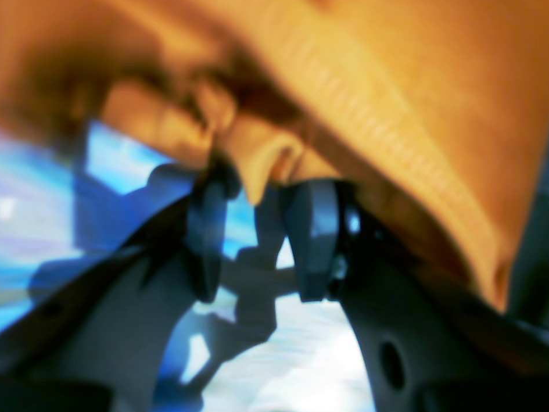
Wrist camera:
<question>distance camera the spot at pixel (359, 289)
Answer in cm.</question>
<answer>I'd estimate 8.5 cm.</answer>
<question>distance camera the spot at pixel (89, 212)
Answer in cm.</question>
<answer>I'd estimate 9.0 cm.</answer>
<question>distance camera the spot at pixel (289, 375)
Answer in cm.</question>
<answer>I'd estimate 13.0 cm.</answer>
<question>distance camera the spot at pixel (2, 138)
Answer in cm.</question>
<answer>I'd estimate 7.9 cm.</answer>
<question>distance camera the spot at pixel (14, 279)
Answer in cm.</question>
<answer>I'd estimate 8.4 cm.</answer>
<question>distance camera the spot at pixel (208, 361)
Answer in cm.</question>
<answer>I'd estimate 11.3 cm.</answer>
